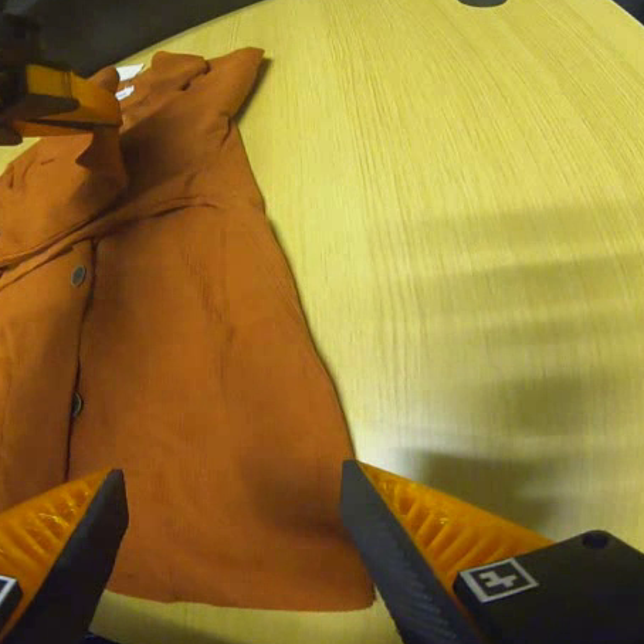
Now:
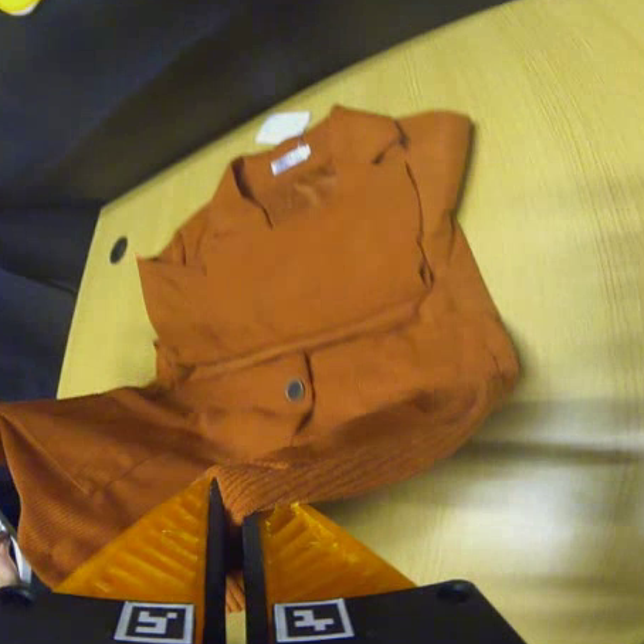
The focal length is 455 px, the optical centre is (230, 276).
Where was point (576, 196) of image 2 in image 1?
[346, 98]
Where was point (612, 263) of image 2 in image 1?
[372, 141]
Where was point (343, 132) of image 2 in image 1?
[161, 71]
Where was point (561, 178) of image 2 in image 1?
[335, 86]
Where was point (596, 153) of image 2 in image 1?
[372, 68]
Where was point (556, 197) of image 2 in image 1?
[327, 100]
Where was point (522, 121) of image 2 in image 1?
[313, 52]
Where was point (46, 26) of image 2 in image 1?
out of view
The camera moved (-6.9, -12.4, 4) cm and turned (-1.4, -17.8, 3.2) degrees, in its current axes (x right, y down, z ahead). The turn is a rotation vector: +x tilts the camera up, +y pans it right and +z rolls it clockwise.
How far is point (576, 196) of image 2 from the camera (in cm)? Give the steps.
Match in image 1: (346, 98)
Lens distortion: too large to triangulate
Depth by eye ≈ 27.0 cm
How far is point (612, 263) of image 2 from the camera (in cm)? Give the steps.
Match in image 1: (372, 141)
Lens distortion: too large to triangulate
Depth by eye ≈ 23.5 cm
